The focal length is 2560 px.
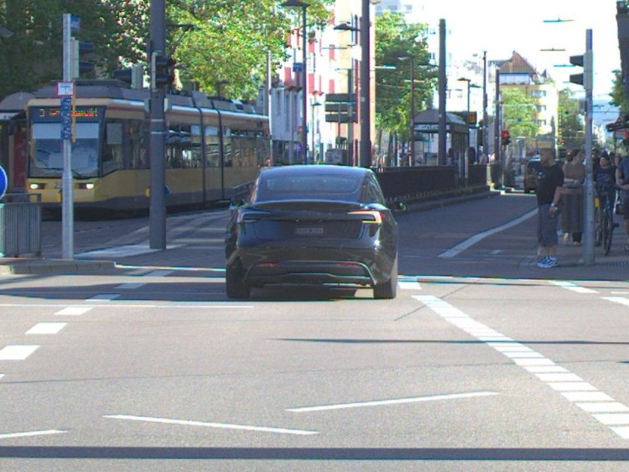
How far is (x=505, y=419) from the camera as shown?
1421cm

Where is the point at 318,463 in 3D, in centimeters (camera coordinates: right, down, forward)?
(2, 107, 1215)

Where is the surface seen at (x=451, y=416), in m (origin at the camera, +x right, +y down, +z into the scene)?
(0.78, 1.02, 14.58)

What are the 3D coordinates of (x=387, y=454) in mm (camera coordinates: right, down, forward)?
(357, 1054, 12480)

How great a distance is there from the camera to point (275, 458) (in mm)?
12496

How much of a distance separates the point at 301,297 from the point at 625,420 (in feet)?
41.3

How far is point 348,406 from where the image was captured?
1524cm

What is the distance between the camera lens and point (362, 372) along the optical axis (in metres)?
18.0

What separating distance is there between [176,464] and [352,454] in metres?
0.92

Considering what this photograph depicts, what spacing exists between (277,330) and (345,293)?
267 centimetres

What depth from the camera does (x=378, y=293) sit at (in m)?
26.4

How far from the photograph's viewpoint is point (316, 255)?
86.0ft

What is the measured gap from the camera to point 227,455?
1257 cm

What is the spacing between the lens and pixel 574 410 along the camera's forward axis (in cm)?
1483

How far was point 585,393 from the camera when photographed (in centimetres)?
1586
